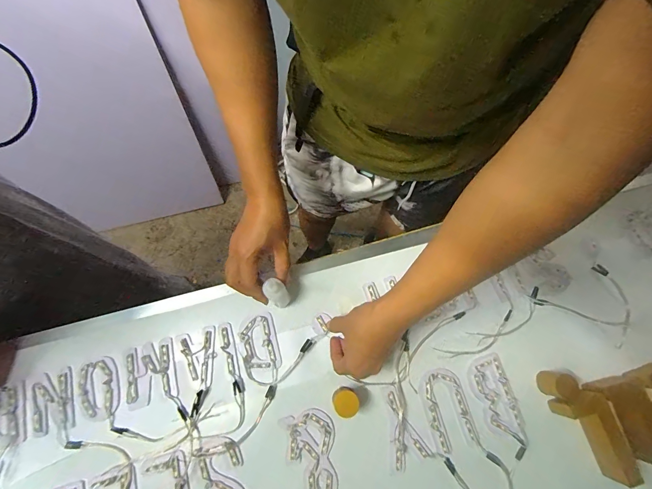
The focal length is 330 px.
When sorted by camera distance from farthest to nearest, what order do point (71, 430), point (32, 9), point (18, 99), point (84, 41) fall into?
point (84, 41) → point (32, 9) → point (18, 99) → point (71, 430)

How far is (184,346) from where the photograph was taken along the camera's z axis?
1.572 feet

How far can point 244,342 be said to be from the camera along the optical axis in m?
0.481

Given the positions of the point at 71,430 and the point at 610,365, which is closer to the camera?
the point at 71,430

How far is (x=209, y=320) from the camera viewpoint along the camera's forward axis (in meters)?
0.495

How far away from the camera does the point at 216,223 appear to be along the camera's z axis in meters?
1.327

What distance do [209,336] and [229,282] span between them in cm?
9.7

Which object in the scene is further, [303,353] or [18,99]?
[18,99]

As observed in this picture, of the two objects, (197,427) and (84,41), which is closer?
(197,427)

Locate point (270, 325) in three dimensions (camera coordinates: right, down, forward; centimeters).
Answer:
(-8.4, 12.3, 49.2)

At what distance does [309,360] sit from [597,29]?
17.77 inches

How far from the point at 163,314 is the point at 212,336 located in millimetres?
87

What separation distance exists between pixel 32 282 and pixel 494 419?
2.340 feet

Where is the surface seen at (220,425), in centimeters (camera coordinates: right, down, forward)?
(-14.5, 24.9, 45.0)

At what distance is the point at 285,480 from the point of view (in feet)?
1.424

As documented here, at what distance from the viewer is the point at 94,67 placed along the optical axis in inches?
42.02

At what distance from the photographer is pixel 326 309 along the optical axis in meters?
0.500

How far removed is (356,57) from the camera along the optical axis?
0.299m

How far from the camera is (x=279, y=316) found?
497mm

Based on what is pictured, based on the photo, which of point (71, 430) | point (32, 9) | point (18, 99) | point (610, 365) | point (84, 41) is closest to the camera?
point (71, 430)

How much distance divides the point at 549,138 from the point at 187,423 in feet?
1.710

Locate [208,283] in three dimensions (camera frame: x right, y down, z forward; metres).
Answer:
(-0.450, 0.150, 1.247)

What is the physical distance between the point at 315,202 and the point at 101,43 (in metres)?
1.007
